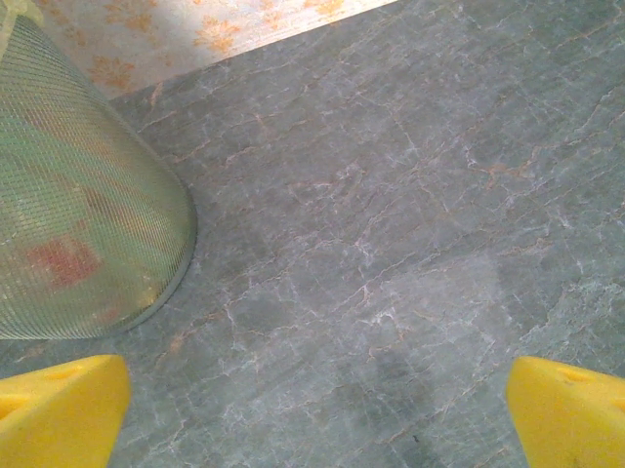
Q: is the point at (12, 161) closer than 0.27 m to the camera
A: yep
Q: I need the actual distance from the point at (297, 58) to the point at (116, 384), not the on-screen one. (in m) Answer in a sentence.
A: It's about 0.460 m.
Q: The point at (597, 153) is how far from the camera in m? Answer in a sentence.
A: The depth is 0.365 m.
Q: Is the camera more than 1 m away from the point at (297, 58)?
A: nope
Q: Distance of the point at (492, 315) relative to the point at (411, 313) in m? Tell me briefly.
A: Straight line: 0.070 m.
Q: What distance is the point at (116, 384) from the camera at in m? Tell me briefly.
A: About 0.089 m.
Q: If you measured from the camera, would the point at (595, 451) or the point at (411, 313) be closer? Answer in a sentence.
A: The point at (595, 451) is the nearer one.
Q: Tell me the distance between the point at (12, 161) and the point at (595, 451). (in m) Tell me briefly.
A: Somewhere around 0.262 m.
